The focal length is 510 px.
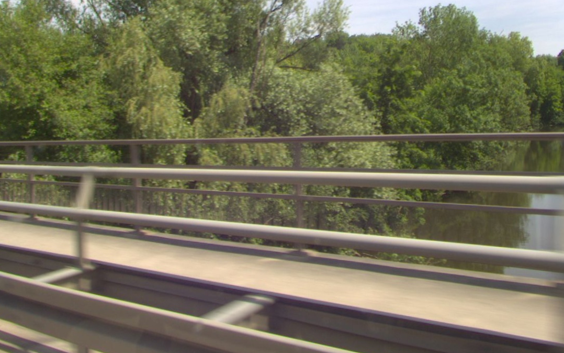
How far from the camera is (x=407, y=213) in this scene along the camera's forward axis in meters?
32.9

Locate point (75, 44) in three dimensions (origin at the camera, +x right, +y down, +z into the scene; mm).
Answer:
(-7788, -4771, 19003)

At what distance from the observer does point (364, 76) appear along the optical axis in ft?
122

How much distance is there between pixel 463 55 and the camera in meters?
57.7

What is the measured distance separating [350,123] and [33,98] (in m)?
11.9

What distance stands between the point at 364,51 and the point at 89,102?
2377 cm

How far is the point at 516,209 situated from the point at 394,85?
96.6 ft

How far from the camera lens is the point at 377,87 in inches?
1390

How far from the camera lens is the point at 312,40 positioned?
78.0ft

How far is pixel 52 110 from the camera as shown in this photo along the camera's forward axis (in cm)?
1641

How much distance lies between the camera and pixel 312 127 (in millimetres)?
21028

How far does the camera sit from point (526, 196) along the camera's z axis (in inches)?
75.4

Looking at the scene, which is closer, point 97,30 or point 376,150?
point 376,150

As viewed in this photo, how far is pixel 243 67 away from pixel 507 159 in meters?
50.4

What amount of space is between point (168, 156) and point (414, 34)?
57.0 meters

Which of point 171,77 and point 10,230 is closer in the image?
point 10,230

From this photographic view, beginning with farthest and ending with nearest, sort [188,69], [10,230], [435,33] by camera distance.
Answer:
[435,33]
[188,69]
[10,230]

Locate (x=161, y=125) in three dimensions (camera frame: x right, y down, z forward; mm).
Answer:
(-3404, -1383, 14366)

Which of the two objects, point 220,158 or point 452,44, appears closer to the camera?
point 220,158

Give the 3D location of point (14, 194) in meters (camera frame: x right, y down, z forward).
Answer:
(-4.37, 0.28, 8.39)

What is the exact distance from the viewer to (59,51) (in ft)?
55.6

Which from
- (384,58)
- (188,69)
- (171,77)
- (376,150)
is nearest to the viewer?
(171,77)

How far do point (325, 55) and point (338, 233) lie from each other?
8025 mm
